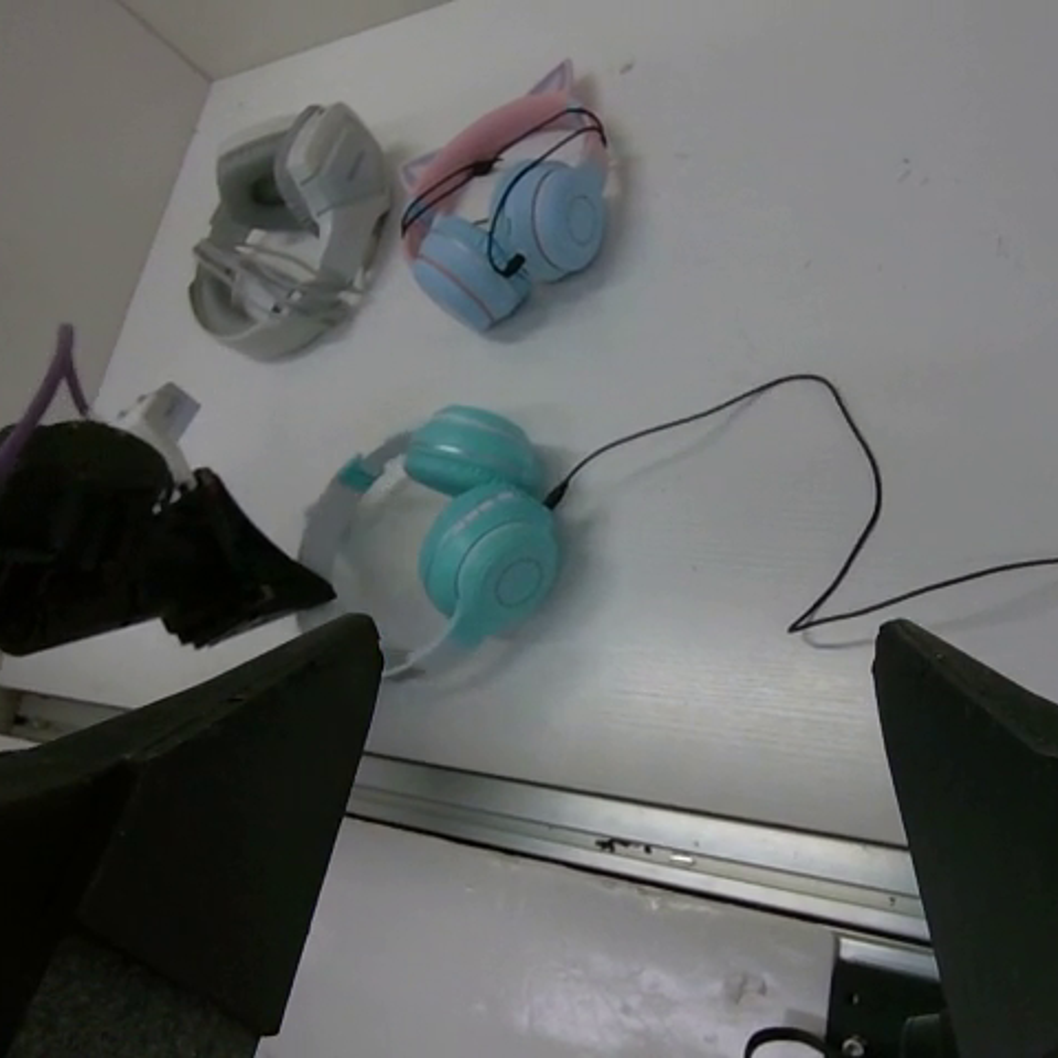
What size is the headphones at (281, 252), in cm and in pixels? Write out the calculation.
True size ~ 21.3 cm
Edges: (250, 353), (328, 107)
Size in pixels = sqrt((328 - 250)**2 + (353 - 107)**2) = 258 px
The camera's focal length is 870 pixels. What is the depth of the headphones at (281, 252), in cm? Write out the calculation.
Depth = focal length * true size / size in pixels = 870 * 21.3 / 258 = 71.8 cm
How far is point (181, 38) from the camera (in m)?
0.925
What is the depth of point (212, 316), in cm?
77.0
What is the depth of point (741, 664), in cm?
48.9
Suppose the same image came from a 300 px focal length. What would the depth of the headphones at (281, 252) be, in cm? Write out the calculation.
Depth = focal length * true size / size in pixels = 300 * 21.3 / 258 = 24.8 cm
